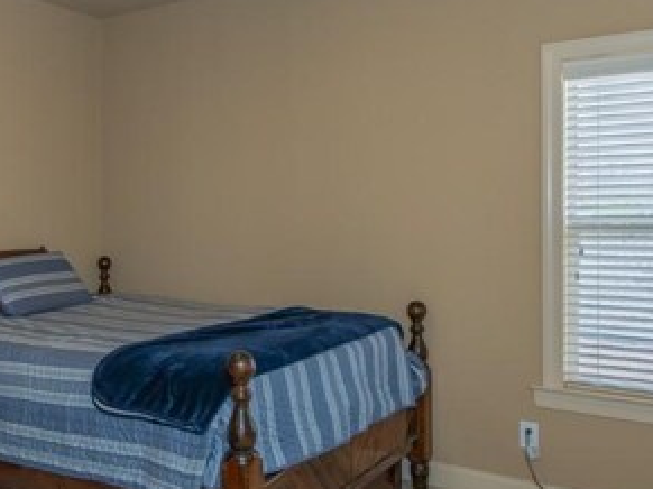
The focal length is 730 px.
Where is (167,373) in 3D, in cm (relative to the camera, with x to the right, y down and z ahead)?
(-52, 42, 232)

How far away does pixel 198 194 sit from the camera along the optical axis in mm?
4251

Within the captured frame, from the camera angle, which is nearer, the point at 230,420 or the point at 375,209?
the point at 230,420

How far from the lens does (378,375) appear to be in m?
3.09

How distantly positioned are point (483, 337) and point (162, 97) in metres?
2.32

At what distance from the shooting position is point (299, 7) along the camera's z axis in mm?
3893

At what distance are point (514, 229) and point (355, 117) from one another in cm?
95

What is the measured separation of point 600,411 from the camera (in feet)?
10.8

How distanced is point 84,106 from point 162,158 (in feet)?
2.19

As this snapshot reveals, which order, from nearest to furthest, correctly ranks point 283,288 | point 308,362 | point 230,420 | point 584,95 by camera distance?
point 230,420
point 308,362
point 584,95
point 283,288

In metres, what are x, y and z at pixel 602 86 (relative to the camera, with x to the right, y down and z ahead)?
(1.11, -0.66, 3.28)

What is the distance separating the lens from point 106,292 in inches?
176

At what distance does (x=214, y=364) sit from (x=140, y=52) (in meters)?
2.78

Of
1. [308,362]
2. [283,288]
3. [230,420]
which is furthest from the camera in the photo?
[283,288]

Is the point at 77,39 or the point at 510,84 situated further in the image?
the point at 77,39

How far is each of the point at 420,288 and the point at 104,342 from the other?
1.58 m

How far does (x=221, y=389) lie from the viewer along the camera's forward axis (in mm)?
2220

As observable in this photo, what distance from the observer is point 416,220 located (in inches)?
143

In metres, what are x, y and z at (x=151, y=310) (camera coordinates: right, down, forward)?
(-0.91, 0.34, 3.64)

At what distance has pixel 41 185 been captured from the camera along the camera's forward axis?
4.17m

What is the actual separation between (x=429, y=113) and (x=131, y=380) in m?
2.00

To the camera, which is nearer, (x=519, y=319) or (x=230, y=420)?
(x=230, y=420)

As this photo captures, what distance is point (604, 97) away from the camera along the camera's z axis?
10.8 ft
